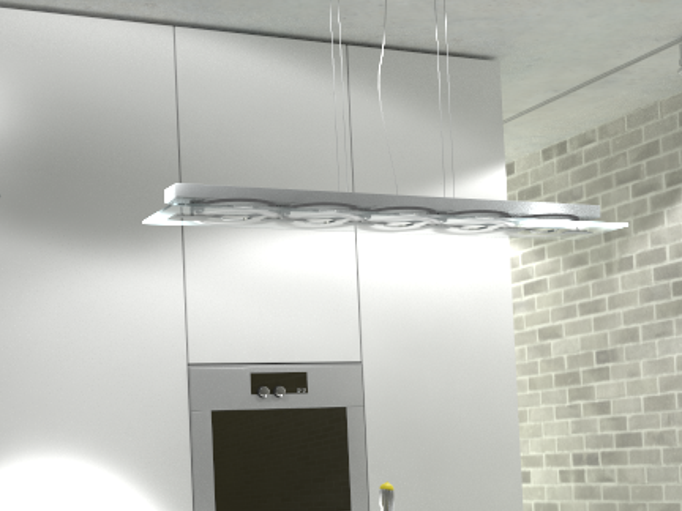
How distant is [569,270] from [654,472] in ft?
4.15

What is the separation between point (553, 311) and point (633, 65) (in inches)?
70.7

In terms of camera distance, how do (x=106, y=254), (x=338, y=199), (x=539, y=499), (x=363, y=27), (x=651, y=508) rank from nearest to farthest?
(x=338, y=199) → (x=106, y=254) → (x=363, y=27) → (x=651, y=508) → (x=539, y=499)

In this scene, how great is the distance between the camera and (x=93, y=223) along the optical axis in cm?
513

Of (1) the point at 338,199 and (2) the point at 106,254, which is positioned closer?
(1) the point at 338,199

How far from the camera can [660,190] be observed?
6.68m

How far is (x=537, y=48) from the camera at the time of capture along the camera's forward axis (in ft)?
19.1

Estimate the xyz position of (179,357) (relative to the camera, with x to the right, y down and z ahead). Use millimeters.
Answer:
(-589, 375, 5176)

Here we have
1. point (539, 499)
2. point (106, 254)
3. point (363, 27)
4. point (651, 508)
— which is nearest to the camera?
point (106, 254)

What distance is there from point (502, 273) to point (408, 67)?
921 mm

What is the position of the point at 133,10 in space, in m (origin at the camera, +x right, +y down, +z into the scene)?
(-0.74, -0.88, 5.25)

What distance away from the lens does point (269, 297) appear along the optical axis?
17.6 feet

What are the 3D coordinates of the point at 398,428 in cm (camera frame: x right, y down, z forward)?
(23, 68, 549)

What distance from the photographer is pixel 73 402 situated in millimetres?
4995

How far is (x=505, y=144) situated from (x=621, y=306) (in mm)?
1167

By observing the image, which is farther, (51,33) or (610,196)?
(610,196)

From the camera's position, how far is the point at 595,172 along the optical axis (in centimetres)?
719

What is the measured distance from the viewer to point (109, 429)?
16.5ft

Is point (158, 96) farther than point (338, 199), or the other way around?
point (158, 96)

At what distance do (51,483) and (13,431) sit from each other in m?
0.22

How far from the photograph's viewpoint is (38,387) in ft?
16.3

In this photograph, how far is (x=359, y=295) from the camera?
5513mm

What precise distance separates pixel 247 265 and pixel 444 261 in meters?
0.84
